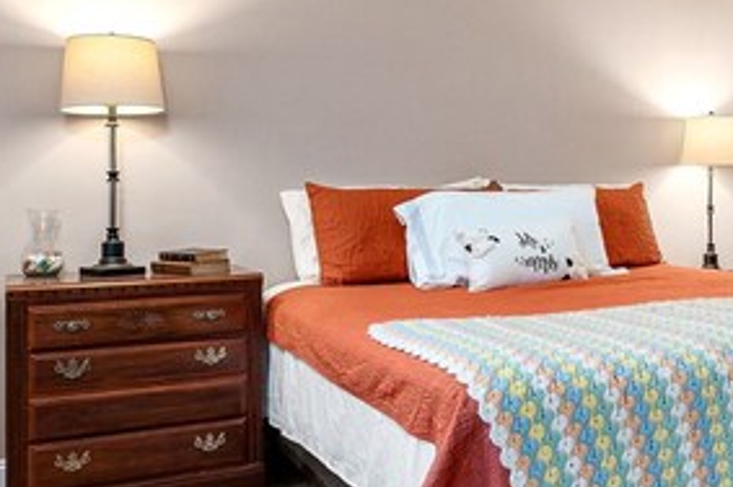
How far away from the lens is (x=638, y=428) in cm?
178

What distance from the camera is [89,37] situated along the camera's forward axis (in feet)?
10.2

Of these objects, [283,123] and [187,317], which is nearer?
[187,317]

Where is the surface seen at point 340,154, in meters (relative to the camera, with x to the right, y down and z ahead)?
(-0.09, -0.37, 3.67)

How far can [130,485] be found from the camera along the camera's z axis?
297 cm

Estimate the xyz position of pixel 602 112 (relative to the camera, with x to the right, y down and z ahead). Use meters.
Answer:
(1.15, -0.64, 4.11)

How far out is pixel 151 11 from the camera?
3.44 m

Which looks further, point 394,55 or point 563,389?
point 394,55

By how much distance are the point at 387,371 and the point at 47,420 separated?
1.30 meters

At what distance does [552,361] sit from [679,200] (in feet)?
9.25

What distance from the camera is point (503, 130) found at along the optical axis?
3926 millimetres

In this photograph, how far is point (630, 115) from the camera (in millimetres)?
4173

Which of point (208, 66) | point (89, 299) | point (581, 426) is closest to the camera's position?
point (581, 426)

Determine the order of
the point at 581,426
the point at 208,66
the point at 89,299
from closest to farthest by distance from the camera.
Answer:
the point at 581,426 → the point at 89,299 → the point at 208,66

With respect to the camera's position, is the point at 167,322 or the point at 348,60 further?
the point at 348,60

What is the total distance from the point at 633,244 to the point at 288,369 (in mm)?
1558

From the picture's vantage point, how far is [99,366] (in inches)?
116

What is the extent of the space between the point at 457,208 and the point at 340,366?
3.35 ft

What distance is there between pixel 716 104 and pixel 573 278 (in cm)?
184

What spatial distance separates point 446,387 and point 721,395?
626mm

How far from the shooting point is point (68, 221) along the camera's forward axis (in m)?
3.39

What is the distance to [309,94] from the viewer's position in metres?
3.62

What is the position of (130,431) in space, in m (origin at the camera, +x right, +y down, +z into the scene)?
(-0.70, 0.58, 2.97)
